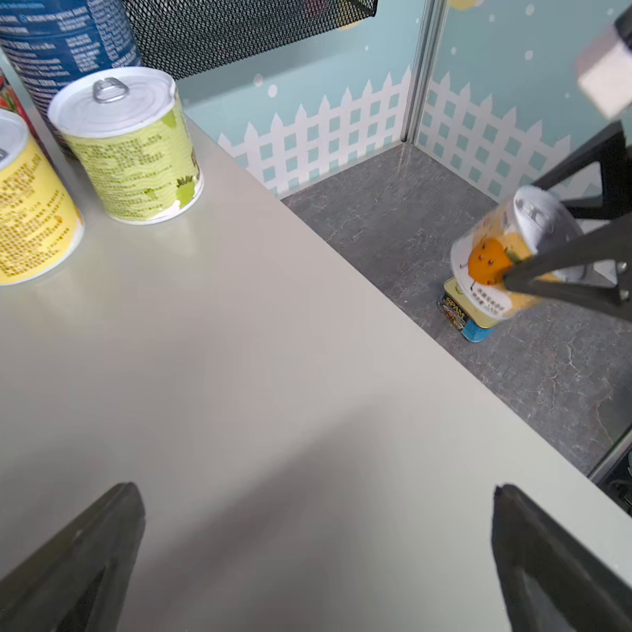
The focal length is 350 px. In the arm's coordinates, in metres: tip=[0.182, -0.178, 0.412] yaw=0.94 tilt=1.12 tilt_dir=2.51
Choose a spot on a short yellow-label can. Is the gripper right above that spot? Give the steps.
Short yellow-label can: at (496, 257)
Going straight down, the gripper lands at: (310, 537)
Error right in the picture ≈ 0.134 m
Error up in the picture ≈ 0.161 m
Picture right, in the arm's axes = (cos(yaw), sin(yaw)) = (cos(0.94), sin(0.94)) = (0.590, 0.808)
Picture up, in the arm's axes = (-sin(yaw), cos(yaw)) = (-0.808, 0.590)
Move = error right × picture right + error up × picture up = 0.134 × (0.590, 0.808) + 0.161 × (-0.808, 0.590) = (-0.051, 0.203) m
Target = tip + move = (0.182, -0.178) + (-0.051, 0.203) = (0.131, 0.025) m
Length of the move = √((-0.051)² + 0.203²) = 0.209 m
Lined up (within 0.02 m)? 0.209 ≥ 0.02, so no
